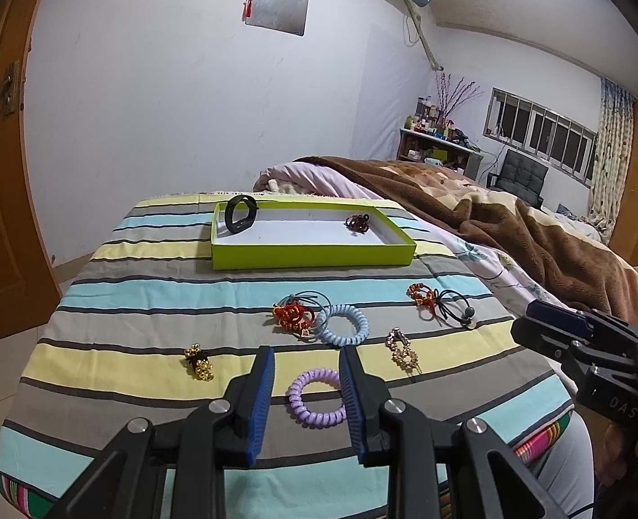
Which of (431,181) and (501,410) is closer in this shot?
(501,410)

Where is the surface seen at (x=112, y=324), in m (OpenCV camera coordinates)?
(-0.204, 0.060, 0.212)

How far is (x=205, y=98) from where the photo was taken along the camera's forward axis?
1.111 metres

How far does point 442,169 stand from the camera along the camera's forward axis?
158.6cm

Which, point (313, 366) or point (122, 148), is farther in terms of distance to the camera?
point (122, 148)

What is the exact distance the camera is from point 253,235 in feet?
1.318

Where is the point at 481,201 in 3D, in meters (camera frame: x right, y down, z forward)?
(0.523, -0.194, 0.764)

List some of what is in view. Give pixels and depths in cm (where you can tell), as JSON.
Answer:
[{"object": "lime green tray", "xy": [310, 256], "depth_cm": 33.9}, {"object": "black hair tie", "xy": [442, 308]}, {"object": "striped cloth", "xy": [139, 297], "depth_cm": 25.2}, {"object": "purple coil tie", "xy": [316, 398]}, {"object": "gold clip", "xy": [200, 362], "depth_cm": 19.2}, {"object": "brown blanket", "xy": [512, 238], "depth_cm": 63.8}]

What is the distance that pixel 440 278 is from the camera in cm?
37.2

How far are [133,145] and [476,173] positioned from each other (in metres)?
2.687

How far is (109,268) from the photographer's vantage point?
279 mm

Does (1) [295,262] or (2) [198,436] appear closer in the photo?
(2) [198,436]

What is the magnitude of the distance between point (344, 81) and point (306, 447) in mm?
2029

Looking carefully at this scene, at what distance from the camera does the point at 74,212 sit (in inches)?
34.78

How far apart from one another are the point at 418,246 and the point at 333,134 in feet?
5.313

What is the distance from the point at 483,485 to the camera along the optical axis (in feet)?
0.130

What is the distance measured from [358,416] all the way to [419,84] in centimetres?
298.2

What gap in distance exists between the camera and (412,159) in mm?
2384
